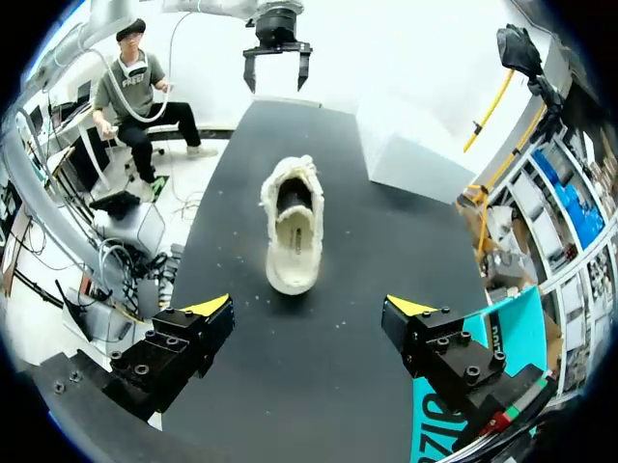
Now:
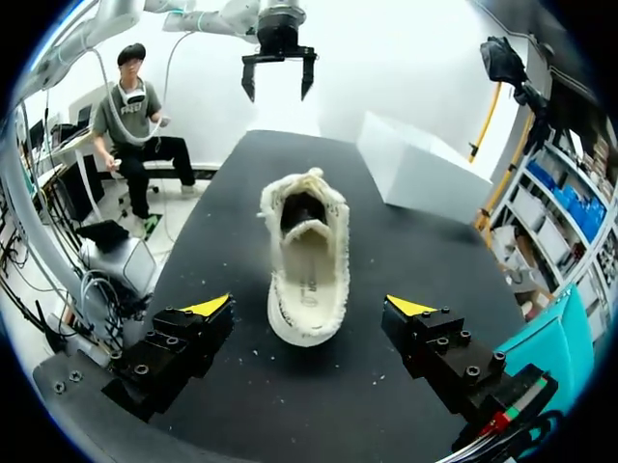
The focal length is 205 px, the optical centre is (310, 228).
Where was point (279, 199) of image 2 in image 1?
[275, 186]
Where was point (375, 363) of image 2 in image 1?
[339, 313]
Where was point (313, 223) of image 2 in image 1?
[299, 208]
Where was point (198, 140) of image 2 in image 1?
[203, 102]
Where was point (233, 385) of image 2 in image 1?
[240, 322]
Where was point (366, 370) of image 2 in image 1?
[332, 317]
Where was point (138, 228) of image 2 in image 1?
[146, 191]
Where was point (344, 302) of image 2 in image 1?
[317, 265]
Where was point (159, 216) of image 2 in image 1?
[166, 177]
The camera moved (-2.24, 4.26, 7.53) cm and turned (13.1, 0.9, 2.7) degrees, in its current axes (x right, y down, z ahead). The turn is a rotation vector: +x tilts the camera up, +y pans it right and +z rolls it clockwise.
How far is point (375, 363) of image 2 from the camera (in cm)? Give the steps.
Match in image 1: (339, 313)
Lens distortion: too large to triangulate
Estimated depth ≈ 17.6 cm
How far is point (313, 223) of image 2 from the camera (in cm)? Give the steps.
Match in image 1: (299, 208)
Lens distortion: small
Corrected for the turn = (299, 208) rotated by (-13.1, -0.9, -2.7) degrees = (296, 256)
Parallax in y = 256 - 223 = 33 px
Pixels from centre = 256 - 228 = 28 px
Depth = (focal length · move down - pixels from centre · move ahead) / parallax = (205 · 4.26 - 28 · 7.53) / 33 = (873.3 - 210.84) / 33 = 662.46 / 33 = 20.1 cm
